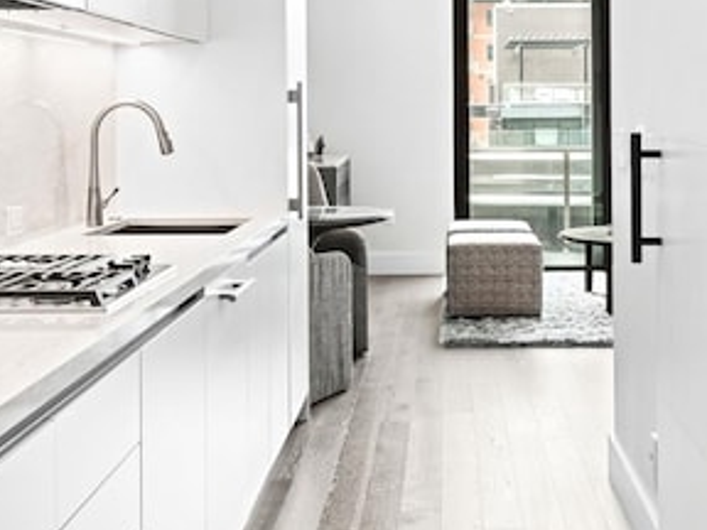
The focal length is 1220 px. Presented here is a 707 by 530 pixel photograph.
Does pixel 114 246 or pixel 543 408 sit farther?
pixel 543 408

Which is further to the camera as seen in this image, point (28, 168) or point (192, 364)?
point (28, 168)

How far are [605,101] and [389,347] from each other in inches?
133

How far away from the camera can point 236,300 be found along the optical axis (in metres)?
3.12

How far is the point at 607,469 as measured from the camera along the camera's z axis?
13.3 ft

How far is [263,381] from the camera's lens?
12.0 feet

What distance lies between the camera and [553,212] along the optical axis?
904 centimetres

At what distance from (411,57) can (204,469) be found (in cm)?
653

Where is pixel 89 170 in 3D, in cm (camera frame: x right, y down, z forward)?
(-83, -30, 391)

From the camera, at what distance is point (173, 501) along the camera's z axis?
246cm

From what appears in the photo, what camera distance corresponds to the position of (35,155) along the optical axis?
135 inches

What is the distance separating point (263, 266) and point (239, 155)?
2.31 ft

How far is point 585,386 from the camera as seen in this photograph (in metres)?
5.35

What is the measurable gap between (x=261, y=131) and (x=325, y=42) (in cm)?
493

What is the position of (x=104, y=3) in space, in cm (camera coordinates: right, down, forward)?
(-60, -63, 294)

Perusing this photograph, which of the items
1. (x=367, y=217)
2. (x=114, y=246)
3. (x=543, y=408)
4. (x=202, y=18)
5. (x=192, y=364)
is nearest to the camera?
(x=192, y=364)

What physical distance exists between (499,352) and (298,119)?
2.13m

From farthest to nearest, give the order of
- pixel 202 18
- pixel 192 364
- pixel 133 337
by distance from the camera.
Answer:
pixel 202 18 → pixel 192 364 → pixel 133 337

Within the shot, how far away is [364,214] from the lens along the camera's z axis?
602cm

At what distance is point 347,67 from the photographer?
29.6ft

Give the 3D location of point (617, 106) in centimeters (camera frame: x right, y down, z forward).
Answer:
(84, -50, 378)

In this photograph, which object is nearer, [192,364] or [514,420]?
[192,364]

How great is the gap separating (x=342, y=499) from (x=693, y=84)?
2.07 meters
